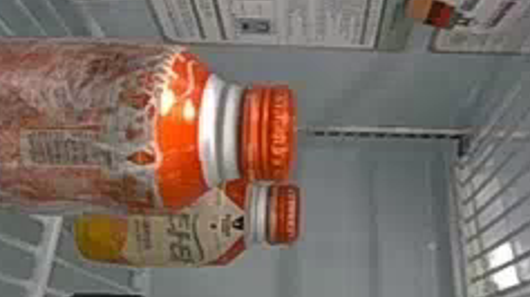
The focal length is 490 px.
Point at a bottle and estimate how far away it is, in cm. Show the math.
Position in the image: (244, 215)
Edge pixels: (86, 256), (299, 206)
Span in pixels = sqrt((299 - 86)**2 + (256 - 206)**2) = 219 px
True span ~ 12.7 cm
Distance from the camera = focal length * true span / span in pixels = 490 * 12.7 / 219 = 28.4 cm
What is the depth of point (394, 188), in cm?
47.0
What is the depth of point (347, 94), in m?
0.393
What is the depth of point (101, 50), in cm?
16.5
